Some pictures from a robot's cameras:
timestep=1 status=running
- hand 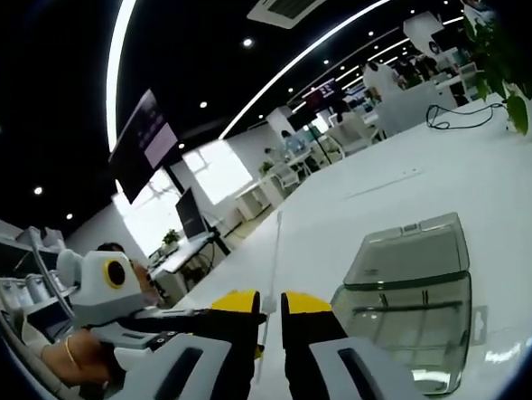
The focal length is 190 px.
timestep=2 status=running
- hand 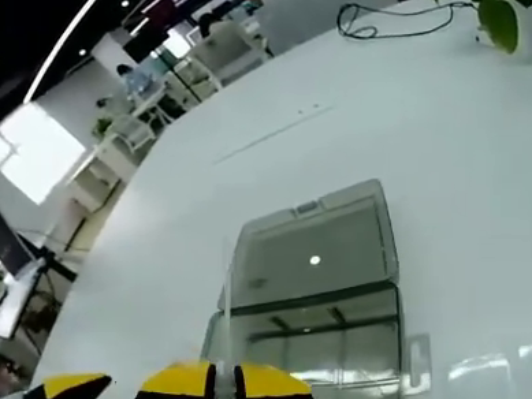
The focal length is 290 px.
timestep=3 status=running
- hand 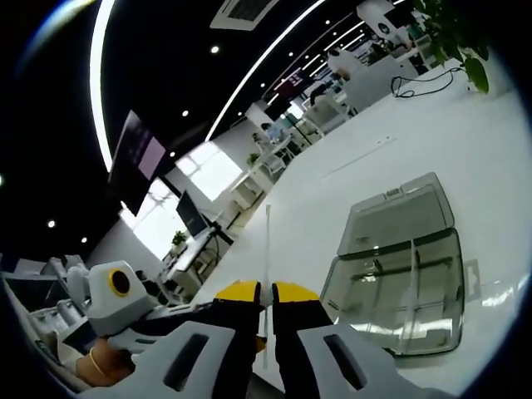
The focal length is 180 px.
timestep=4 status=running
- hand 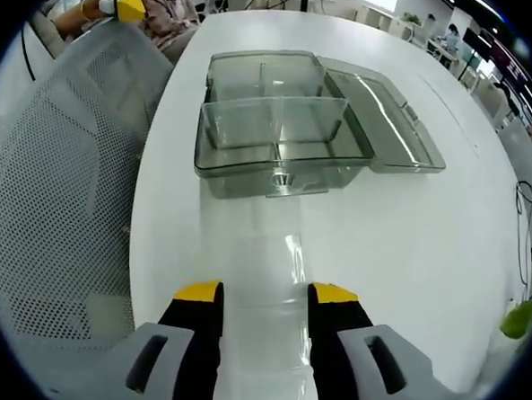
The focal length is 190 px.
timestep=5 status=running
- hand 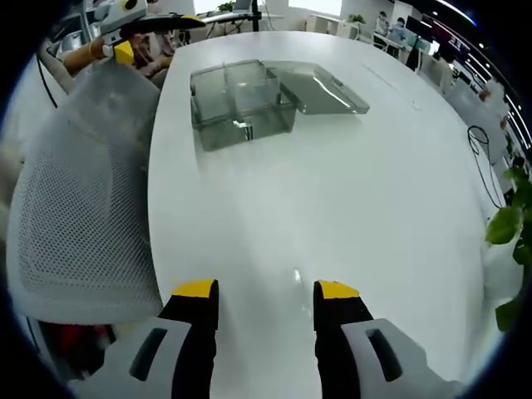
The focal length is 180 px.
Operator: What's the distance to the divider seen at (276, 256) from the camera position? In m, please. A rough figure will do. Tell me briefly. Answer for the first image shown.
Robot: 0.5 m.
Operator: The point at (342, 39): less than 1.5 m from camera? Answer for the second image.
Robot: yep
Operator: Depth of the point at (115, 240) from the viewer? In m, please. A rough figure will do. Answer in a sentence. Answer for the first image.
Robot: Its depth is about 3.4 m.
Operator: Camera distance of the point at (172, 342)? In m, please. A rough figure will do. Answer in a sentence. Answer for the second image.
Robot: The point at (172, 342) sits about 0.3 m away.
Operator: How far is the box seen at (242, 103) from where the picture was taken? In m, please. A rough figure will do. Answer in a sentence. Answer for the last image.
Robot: It's about 0.2 m away.
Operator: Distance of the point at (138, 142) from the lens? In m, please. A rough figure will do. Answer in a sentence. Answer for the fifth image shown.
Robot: The point at (138, 142) sits about 0.2 m away.
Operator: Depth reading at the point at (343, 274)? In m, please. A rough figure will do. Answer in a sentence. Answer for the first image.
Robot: It's roughly 0.3 m from the lens.
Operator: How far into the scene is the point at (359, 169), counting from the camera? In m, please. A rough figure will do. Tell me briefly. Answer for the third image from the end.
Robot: 0.4 m from the camera.
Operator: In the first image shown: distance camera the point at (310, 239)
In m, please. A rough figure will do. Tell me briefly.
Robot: About 0.5 m from the camera.
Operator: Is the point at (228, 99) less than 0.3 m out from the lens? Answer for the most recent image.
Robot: yep
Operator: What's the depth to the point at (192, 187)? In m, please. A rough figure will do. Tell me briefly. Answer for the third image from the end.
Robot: About 4.9 m from the camera.
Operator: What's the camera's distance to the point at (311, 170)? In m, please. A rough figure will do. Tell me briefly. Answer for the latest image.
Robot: Approximately 0.2 m.
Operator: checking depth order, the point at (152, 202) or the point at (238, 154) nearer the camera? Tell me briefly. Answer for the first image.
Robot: Closer: the point at (152, 202)
